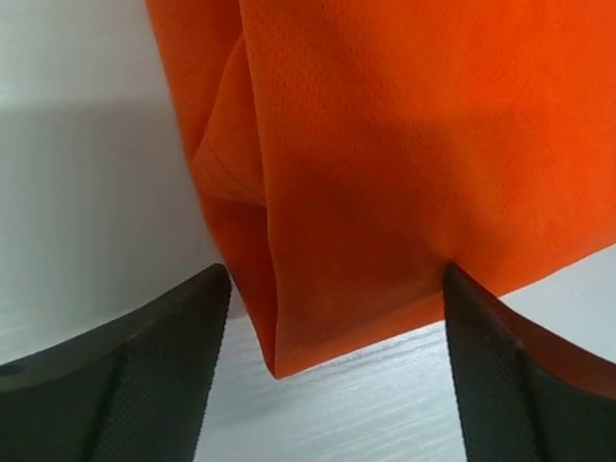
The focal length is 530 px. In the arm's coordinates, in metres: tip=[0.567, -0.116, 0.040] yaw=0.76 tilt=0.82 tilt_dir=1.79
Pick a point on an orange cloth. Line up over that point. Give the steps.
Orange cloth: at (331, 42)
Going straight down, the gripper lands at: (332, 275)
Error right in the image ≈ -0.013 m
Error up in the image ≈ 0.059 m
Image right, in the arm's axes = (cos(yaw), sin(yaw)) = (cos(0.76), sin(0.76)) = (0.725, 0.689)
Image up, in the arm's axes = (-sin(yaw), cos(yaw)) = (-0.689, 0.725)
Move = error right × image right + error up × image up = -0.013 × (0.725, 0.689) + 0.059 × (-0.689, 0.725) = (-0.050, 0.034) m
New position = tip + move = (0.567, -0.116) + (-0.050, 0.034) = (0.517, -0.082) m
Length of the move = √((-0.050)² + 0.034²) = 0.060 m
Lined up already (within 0.02 m)? 0.060 ≥ 0.02, so no
